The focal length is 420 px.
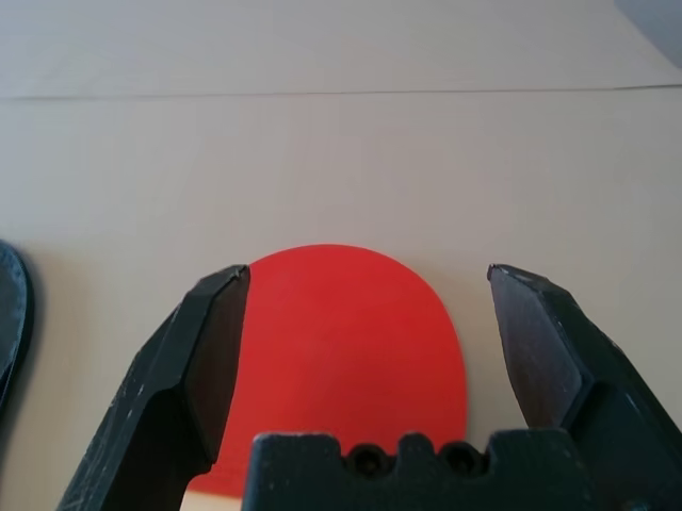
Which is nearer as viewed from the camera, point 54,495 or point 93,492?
point 93,492

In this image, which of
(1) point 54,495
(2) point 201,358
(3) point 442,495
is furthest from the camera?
(1) point 54,495

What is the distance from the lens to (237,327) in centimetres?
11.4

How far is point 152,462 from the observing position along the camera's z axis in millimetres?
72

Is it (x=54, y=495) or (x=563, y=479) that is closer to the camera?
(x=563, y=479)

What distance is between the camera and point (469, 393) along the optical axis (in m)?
0.184

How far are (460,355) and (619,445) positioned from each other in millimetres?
115

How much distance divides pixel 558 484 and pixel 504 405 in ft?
0.440

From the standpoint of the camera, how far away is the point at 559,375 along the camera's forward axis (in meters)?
0.086

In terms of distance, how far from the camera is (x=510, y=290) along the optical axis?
11.2cm

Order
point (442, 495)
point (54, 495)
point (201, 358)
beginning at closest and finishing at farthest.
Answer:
point (442, 495) → point (201, 358) → point (54, 495)

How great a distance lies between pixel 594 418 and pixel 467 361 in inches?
4.58

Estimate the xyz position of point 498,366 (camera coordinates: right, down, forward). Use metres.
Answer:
(0.075, 0.051, 0.191)

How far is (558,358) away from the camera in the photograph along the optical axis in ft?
0.285

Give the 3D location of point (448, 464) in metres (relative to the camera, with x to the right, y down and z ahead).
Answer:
(0.017, 0.031, 0.062)

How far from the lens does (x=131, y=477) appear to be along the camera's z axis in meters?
0.065

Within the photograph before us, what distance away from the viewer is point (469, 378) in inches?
7.41

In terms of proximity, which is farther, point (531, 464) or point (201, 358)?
point (201, 358)

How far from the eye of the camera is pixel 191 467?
0.282ft

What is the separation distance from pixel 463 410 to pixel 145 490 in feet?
0.448

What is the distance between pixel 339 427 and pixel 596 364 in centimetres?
11.4

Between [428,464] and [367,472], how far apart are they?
0.033ft

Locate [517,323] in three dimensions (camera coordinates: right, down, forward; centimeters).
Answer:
(4.7, 1.7, 10.7)
